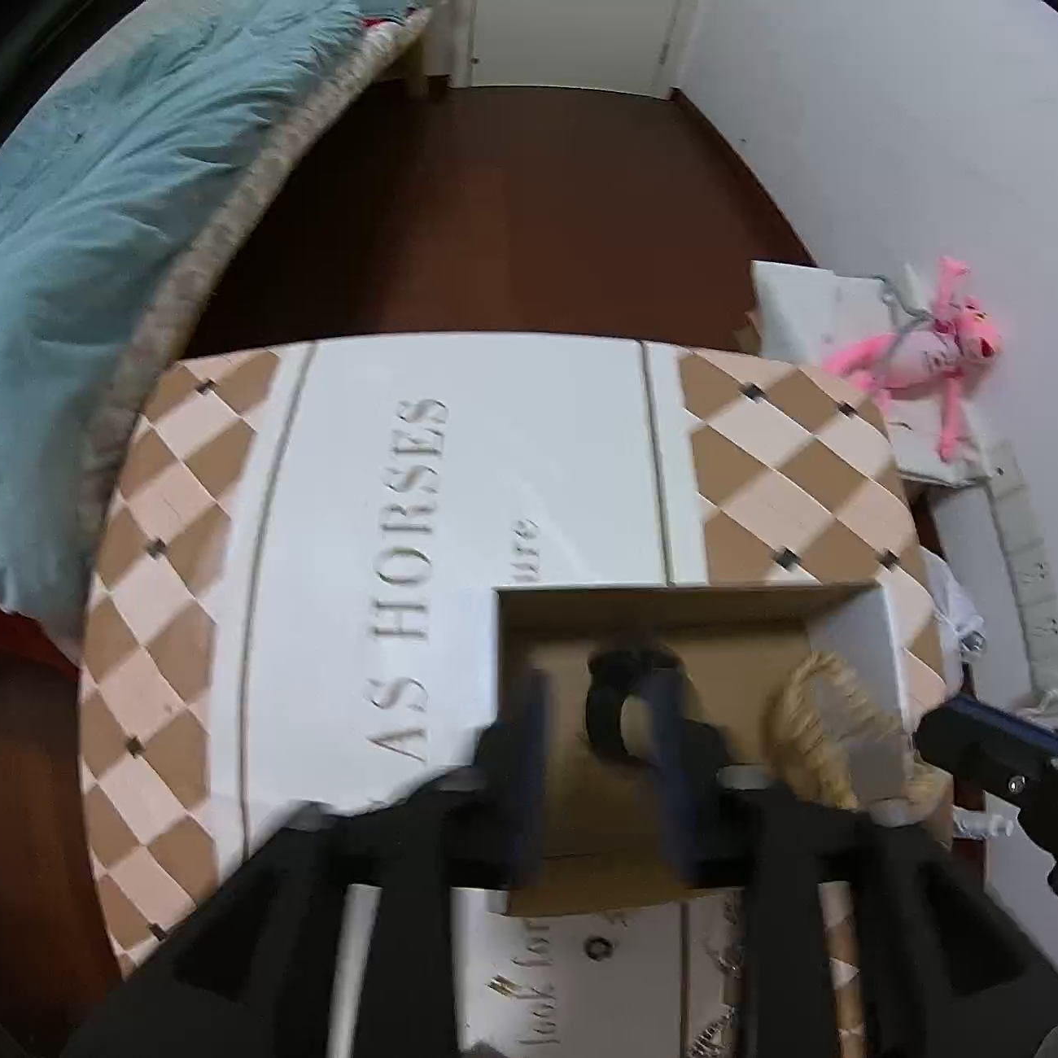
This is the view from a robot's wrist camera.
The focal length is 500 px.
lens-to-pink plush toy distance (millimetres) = 577
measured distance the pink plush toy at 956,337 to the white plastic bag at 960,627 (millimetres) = 452
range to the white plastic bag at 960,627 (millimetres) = 599
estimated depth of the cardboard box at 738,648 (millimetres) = 255
